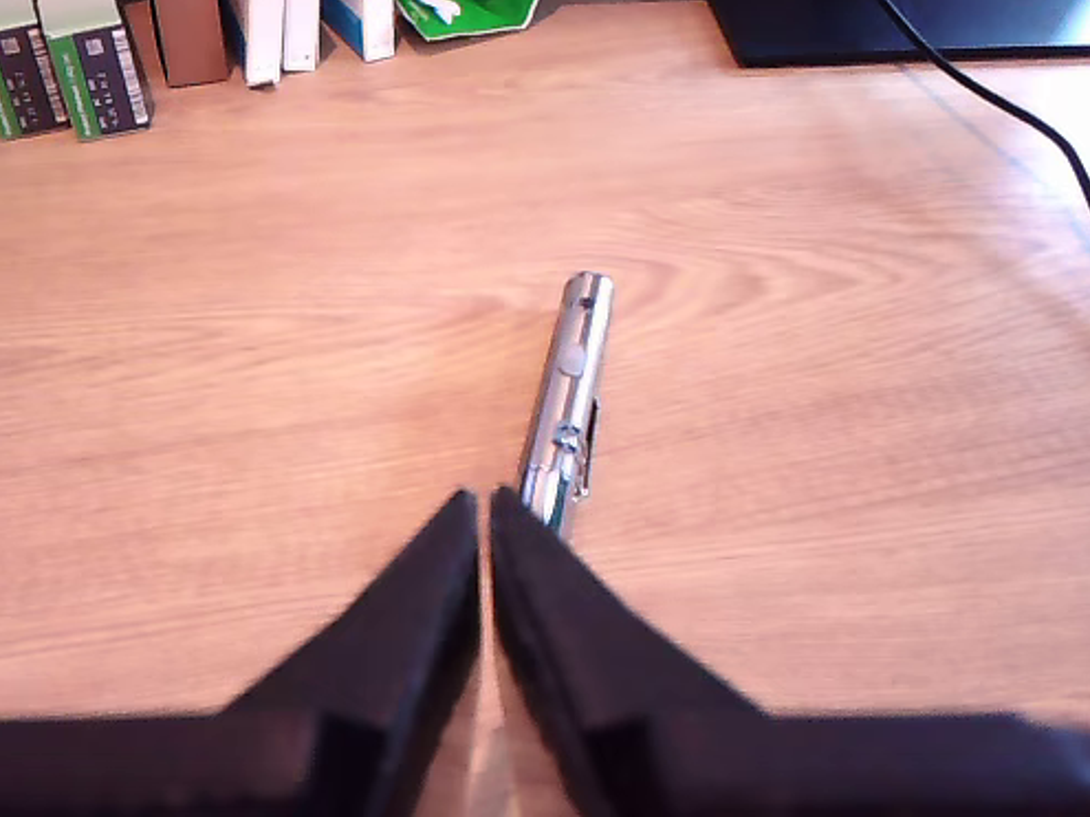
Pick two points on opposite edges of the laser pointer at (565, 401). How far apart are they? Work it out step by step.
True span ≈ 1.8 cm
Endpoints: (540, 396), (598, 408)
Apparent span = sqrt((598 - 540)^2 + (408 - 396)^2) = 59 px
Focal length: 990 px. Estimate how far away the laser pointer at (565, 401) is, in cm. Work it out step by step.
Depth = focal length * true span / apparent span = 990 * 1.8 / 59 = 30.2 cm
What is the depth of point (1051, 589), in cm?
24.9
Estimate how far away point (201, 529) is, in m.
0.273
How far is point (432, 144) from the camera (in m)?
0.430
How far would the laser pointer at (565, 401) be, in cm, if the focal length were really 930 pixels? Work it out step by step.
Depth = focal length * true span / apparent span = 930 * 1.8 / 59 = 28.4 cm
